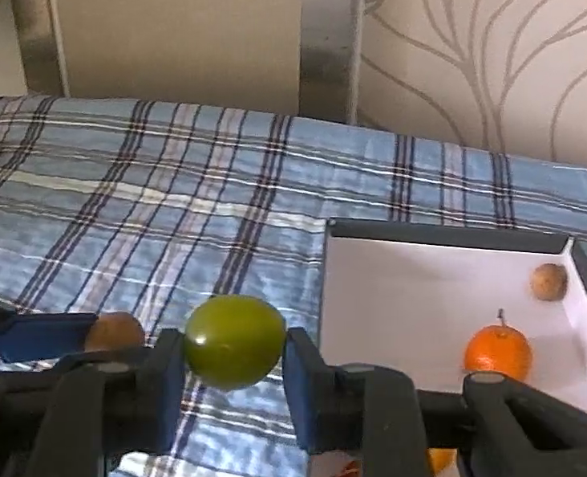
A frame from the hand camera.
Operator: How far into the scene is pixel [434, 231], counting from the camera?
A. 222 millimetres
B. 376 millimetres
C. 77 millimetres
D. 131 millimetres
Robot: B
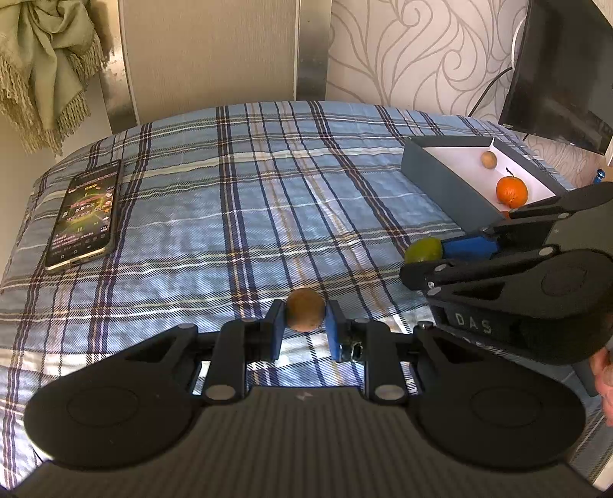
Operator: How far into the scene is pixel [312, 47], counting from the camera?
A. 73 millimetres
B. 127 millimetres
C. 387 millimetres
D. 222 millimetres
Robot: C
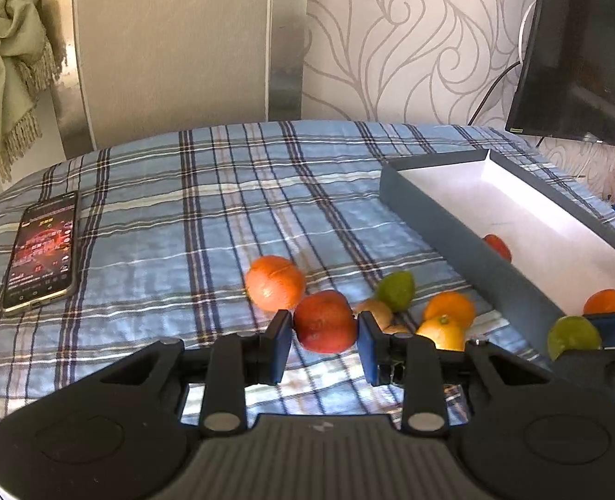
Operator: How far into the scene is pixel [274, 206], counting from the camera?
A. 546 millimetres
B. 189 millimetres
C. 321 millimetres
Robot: C
